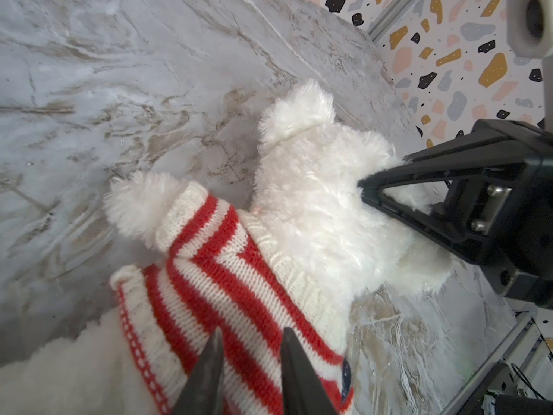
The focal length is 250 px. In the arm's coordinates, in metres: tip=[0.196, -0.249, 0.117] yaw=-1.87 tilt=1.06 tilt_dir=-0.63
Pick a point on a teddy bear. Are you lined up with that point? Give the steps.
Teddy bear: at (275, 266)
Going straight down, the gripper lands at: (171, 350)
Error right in the picture ≈ 0.025 m
Error up in the picture ≈ 0.036 m
Picture right, in the arm's axes = (cos(yaw), sin(yaw)) = (cos(-1.87), sin(-1.87)) = (-0.295, -0.956)
Picture up, in the arm's axes = (-sin(yaw), cos(yaw)) = (0.956, -0.295)
Move = error right × picture right + error up × picture up = 0.025 × (-0.295, -0.956) + 0.036 × (0.956, -0.295) = (0.027, -0.035) m
New position = tip + move = (0.196, -0.249) + (0.027, -0.035) = (0.223, -0.284) m
Distance to move = √(0.027² + (-0.035)²) = 0.044 m
Lined up (within 0.02 m)? 0.044 ≥ 0.02, so no
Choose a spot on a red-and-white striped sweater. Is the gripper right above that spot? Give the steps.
Red-and-white striped sweater: at (228, 283)
Going straight down, the gripper lands at: (171, 350)
Error right in the picture ≈ 0.000 m
Error up in the picture ≈ 0.026 m
Picture right, in the arm's axes = (cos(yaw), sin(yaw)) = (cos(-1.87), sin(-1.87)) = (-0.295, -0.956)
Picture up, in the arm's axes = (-sin(yaw), cos(yaw)) = (0.956, -0.295)
Move = error right × picture right + error up × picture up = 0.000 × (-0.295, -0.956) + 0.026 × (0.956, -0.295) = (0.025, -0.008) m
New position = tip + move = (0.196, -0.249) + (0.025, -0.008) = (0.221, -0.257) m
Distance to move = √(0.025² + (-0.008)²) = 0.026 m
Lined up (within 0.02 m)? 0.026 ≥ 0.02, so no
